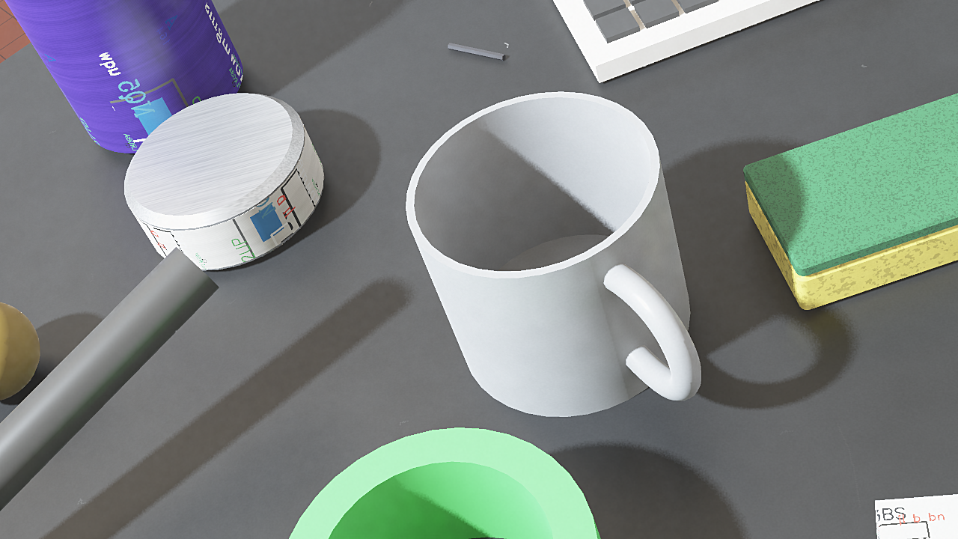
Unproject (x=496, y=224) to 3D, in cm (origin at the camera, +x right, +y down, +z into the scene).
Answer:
(0.7, -1.8, 52.7)

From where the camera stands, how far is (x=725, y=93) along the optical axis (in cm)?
58.2

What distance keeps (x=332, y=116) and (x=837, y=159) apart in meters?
0.25

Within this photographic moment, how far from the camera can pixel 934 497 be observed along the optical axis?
1.290 ft

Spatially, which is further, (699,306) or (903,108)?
(903,108)

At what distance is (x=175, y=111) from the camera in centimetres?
63.5

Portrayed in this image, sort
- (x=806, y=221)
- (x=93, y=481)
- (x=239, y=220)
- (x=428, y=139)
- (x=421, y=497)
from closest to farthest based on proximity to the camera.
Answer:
1. (x=421, y=497)
2. (x=806, y=221)
3. (x=93, y=481)
4. (x=239, y=220)
5. (x=428, y=139)

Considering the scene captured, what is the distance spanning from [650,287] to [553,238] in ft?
0.39

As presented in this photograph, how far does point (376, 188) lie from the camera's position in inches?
23.54

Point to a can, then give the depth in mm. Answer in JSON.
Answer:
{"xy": [225, 180], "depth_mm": 572}

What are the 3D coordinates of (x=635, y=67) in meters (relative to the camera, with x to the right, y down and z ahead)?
(0.071, -0.092, 0.604)

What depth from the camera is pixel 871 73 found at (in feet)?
1.86

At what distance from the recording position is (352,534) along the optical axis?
1.419 feet

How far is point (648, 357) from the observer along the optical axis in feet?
1.53

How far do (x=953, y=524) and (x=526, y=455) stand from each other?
129 millimetres

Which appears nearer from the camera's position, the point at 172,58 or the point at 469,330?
the point at 469,330

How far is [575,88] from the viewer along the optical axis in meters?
0.61

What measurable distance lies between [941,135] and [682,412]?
144 millimetres
